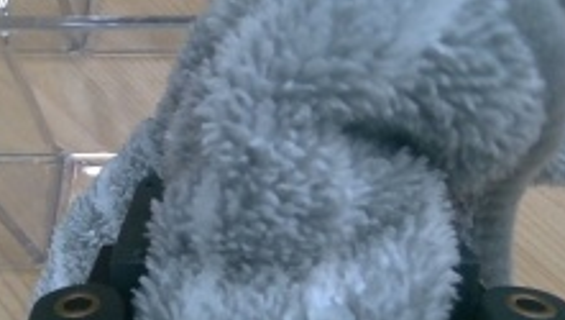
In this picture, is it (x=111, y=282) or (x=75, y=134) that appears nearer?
(x=111, y=282)

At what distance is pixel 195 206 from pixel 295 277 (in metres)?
0.015

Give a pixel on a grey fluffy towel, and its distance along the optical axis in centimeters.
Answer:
(343,208), 6.8 centimeters

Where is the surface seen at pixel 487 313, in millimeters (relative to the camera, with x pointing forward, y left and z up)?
(71, -25, -19)

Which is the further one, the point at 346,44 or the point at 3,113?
the point at 3,113

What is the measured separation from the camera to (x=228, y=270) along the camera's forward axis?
0.220 feet

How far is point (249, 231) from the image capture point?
67 millimetres

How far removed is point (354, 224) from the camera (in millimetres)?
68

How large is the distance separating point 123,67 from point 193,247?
0.179m

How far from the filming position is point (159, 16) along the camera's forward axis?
0.812 ft

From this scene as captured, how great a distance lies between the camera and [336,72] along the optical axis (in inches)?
2.71

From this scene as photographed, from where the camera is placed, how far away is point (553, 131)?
7.4 centimetres

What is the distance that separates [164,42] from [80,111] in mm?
49

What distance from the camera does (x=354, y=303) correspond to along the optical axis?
2.62 inches

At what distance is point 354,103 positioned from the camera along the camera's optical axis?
0.069 meters

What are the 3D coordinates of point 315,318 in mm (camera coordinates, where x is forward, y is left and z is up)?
(65, -4, -18)
